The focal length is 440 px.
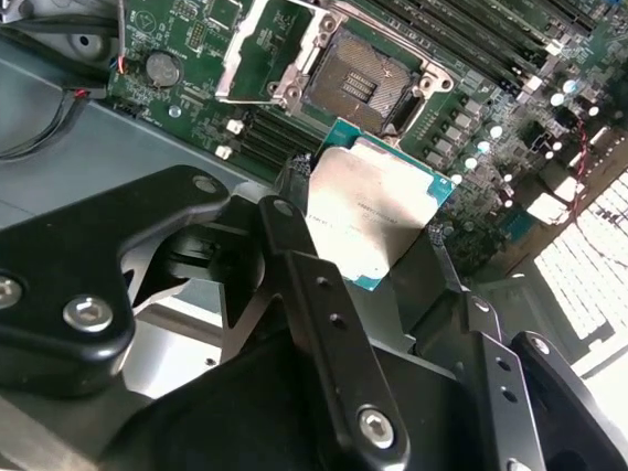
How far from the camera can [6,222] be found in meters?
0.184

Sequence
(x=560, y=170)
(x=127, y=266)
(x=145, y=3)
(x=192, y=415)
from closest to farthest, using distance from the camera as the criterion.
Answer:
(x=192, y=415) < (x=127, y=266) < (x=145, y=3) < (x=560, y=170)

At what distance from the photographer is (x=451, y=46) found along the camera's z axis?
0.261m

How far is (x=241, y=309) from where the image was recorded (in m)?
0.105

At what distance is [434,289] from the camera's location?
0.132 meters

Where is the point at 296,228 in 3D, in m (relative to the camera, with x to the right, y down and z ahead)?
(-0.004, -0.002, 0.106)

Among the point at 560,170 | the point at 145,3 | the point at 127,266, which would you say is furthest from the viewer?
the point at 560,170

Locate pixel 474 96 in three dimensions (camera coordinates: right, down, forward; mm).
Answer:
(103, -89, 278)

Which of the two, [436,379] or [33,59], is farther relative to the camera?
[33,59]

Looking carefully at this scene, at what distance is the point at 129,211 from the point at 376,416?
0.059m

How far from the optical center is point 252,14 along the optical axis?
20.7 cm

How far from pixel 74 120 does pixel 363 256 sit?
7.56 inches

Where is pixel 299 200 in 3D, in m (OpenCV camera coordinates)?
(-0.004, -0.010, 0.125)

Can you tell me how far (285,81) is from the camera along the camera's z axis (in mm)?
268

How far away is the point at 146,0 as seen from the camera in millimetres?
258

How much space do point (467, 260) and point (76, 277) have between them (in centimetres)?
32.8

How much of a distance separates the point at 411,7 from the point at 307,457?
25.5 cm

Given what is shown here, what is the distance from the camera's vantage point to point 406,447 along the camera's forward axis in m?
0.062

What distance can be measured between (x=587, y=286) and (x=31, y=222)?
0.280 m

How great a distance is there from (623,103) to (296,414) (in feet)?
1.012

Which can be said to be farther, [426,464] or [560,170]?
[560,170]

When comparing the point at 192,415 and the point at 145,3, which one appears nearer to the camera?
the point at 192,415

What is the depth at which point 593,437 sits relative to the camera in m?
0.089
